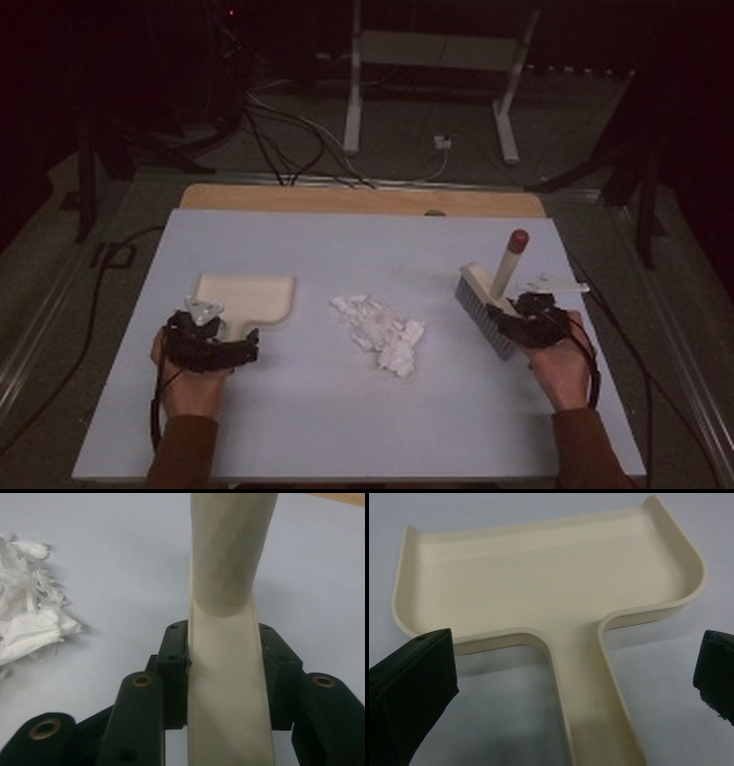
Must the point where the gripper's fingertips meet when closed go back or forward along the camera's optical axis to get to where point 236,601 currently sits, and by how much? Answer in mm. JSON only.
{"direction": "back", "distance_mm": 22}

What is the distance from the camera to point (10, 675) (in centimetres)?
18.3

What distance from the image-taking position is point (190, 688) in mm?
80

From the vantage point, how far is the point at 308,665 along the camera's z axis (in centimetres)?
17.7

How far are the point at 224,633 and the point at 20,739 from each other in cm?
6.5

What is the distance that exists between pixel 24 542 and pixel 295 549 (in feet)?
0.885

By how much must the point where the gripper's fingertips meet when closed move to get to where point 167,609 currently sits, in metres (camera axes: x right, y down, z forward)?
(-0.026, -0.023, 0.095)

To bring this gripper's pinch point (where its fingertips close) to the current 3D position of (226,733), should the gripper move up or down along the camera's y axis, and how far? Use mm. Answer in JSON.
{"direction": "down", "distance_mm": 24}

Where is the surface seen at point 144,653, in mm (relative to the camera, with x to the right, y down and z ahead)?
(-28, 18, 187)

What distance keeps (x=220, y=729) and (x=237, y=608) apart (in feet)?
0.142

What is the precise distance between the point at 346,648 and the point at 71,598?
0.743 ft

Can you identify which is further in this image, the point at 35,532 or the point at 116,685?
the point at 35,532

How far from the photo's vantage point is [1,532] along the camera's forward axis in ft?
0.873

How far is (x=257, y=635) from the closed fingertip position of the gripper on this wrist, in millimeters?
27

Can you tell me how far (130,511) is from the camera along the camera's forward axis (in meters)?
0.276

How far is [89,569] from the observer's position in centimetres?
23.4

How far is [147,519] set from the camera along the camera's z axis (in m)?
0.268

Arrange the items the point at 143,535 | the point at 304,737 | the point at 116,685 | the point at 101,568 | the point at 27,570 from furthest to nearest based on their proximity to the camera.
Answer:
the point at 143,535 > the point at 101,568 > the point at 27,570 > the point at 116,685 > the point at 304,737

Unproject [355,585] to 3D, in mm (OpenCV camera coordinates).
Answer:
(153, -39, 211)

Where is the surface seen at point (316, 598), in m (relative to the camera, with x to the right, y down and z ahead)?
(0.115, -0.027, 0.207)

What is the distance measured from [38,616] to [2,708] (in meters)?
0.066

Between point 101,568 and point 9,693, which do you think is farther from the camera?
point 101,568

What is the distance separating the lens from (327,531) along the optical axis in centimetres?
24.9

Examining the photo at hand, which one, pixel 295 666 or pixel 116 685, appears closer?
pixel 295 666

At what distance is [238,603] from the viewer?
9.1cm

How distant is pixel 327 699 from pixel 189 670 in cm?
4.1

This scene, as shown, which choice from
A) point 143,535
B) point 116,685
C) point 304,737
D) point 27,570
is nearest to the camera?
point 304,737
